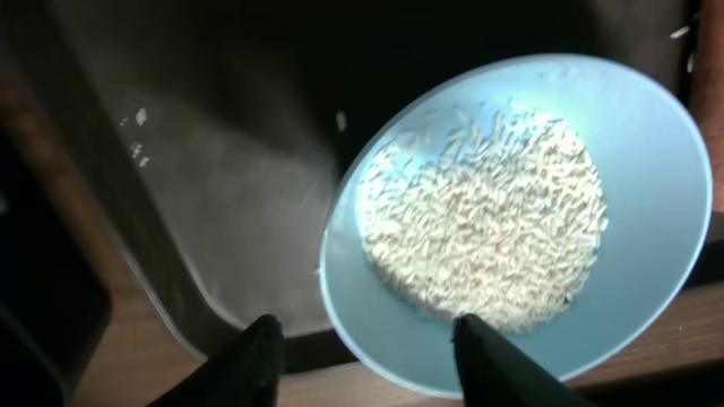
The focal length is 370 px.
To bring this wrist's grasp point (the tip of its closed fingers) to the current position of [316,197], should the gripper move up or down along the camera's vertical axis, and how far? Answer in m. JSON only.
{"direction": "up", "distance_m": 0.037}

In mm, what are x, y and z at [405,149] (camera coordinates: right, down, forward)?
(16, -21, 141)

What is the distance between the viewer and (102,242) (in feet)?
0.502

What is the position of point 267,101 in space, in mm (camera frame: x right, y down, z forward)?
(-35, -37, 133)

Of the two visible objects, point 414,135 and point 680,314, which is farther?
point 680,314

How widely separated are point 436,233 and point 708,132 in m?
0.104

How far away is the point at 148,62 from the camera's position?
0.125 metres

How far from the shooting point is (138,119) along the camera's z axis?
132 mm

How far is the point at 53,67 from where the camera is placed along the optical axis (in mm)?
123

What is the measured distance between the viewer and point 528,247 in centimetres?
15.2

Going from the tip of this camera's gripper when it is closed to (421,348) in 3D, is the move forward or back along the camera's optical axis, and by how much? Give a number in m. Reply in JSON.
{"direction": "forward", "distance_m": 0.052}

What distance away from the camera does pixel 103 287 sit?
16.3cm

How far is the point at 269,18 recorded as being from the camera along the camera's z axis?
0.122 meters

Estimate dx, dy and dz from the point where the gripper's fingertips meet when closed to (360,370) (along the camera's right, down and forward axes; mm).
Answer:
(-2, 55, 100)

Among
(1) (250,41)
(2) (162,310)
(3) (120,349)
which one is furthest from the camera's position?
(3) (120,349)

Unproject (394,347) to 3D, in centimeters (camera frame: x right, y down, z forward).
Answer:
(1.1, 5.4, 13.9)

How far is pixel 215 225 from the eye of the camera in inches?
5.98

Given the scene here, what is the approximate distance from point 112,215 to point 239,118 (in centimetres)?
6.1

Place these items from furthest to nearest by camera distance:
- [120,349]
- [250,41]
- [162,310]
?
[120,349] → [162,310] → [250,41]

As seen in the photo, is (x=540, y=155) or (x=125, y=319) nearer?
(x=540, y=155)

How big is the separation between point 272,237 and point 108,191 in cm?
6.3

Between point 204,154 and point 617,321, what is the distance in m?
0.167

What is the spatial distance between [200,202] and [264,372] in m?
0.088

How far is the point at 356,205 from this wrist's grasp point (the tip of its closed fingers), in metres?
0.062

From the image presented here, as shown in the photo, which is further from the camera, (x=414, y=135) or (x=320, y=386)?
(x=320, y=386)

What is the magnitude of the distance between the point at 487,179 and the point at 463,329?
75mm

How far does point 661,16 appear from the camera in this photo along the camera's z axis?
0.422 ft
